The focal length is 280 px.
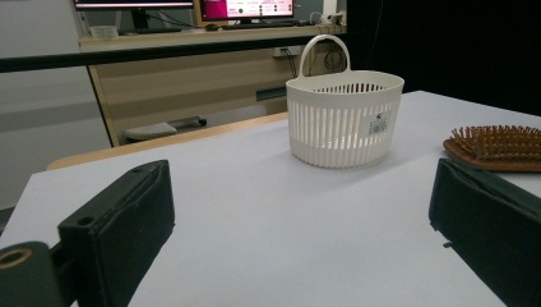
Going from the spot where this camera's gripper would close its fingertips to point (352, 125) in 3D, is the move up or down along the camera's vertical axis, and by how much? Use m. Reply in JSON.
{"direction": "up", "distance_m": 0.040}

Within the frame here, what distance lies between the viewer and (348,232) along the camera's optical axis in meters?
0.256

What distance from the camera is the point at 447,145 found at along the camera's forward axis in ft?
1.237

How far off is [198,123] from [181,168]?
6.424ft

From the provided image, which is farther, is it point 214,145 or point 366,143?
point 214,145

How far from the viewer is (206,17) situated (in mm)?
1663

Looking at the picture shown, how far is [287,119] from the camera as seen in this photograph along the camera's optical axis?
54.0 cm

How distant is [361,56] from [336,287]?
152.1 centimetres

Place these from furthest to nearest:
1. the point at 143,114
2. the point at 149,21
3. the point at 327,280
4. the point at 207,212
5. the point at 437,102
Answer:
1. the point at 149,21
2. the point at 143,114
3. the point at 437,102
4. the point at 207,212
5. the point at 327,280

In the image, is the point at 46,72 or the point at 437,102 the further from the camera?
the point at 46,72

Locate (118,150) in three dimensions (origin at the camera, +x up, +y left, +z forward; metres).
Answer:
(0.006, 0.271, 0.487)

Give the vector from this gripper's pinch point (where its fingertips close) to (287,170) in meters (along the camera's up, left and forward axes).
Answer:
(-0.015, -0.012, 0.250)

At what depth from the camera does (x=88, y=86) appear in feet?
3.985

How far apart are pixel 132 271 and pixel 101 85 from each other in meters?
1.439

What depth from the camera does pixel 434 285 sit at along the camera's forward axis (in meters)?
0.201

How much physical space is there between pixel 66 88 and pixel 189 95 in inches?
20.95

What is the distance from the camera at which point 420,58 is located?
4.928 ft

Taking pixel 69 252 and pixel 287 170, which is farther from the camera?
pixel 287 170

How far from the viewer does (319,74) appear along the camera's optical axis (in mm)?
1800

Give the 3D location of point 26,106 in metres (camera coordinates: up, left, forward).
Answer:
(0.194, 1.018, 1.141)

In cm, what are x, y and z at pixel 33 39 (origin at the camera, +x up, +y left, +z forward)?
(44.8, 92.9, 107.6)

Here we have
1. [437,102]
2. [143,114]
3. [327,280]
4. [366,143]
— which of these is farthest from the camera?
[143,114]

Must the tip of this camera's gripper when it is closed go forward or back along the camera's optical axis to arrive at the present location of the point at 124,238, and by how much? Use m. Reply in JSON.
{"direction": "back", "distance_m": 0.050}

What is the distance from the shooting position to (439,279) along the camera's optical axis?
0.206 meters

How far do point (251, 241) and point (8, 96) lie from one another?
137.7 centimetres

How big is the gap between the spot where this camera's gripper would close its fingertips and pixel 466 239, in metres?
0.060

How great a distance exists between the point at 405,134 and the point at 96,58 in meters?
1.014
